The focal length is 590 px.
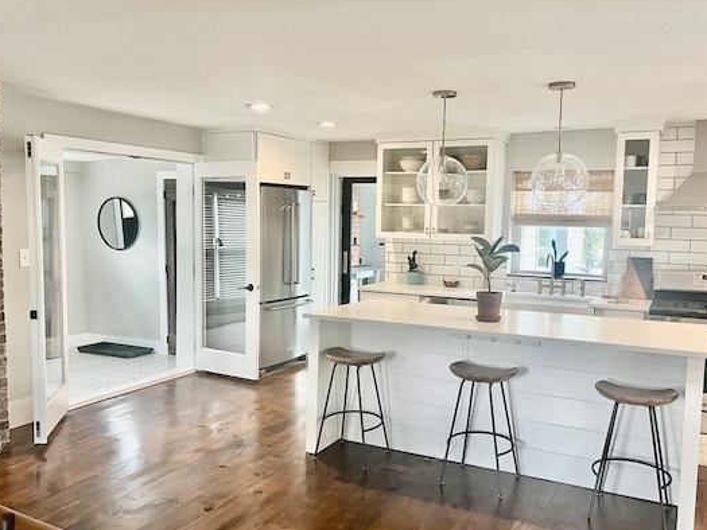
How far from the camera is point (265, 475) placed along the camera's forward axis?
366 cm

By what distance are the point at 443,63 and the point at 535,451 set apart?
2.40 meters

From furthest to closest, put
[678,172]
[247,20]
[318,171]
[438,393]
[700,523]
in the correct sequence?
[318,171], [678,172], [438,393], [700,523], [247,20]

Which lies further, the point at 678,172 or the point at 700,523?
the point at 678,172

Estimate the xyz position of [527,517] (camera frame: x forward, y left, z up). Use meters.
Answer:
(3.22, -0.94, -1.37)

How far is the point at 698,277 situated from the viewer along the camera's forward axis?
5086 mm

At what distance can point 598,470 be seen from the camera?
3.55 metres

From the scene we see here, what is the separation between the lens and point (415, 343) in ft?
13.4

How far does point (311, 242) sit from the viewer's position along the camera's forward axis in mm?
6643

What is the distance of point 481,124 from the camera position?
5314 millimetres

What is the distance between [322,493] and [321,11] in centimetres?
258

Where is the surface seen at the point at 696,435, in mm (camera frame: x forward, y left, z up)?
(3128, -1805, -896)

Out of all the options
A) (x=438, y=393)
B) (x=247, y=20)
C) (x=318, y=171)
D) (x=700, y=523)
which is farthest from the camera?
(x=318, y=171)

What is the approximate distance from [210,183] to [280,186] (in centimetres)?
70

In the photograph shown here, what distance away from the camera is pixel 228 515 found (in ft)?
10.3

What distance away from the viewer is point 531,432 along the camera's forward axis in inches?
147

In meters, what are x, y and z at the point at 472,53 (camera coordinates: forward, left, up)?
(2.98, -0.59, 1.06)

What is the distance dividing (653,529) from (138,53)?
12.0ft

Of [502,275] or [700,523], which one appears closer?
[700,523]

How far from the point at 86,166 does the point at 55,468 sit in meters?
4.54

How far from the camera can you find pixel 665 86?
12.1 ft

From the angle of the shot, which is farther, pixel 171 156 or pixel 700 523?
pixel 171 156

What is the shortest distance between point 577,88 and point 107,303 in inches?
233
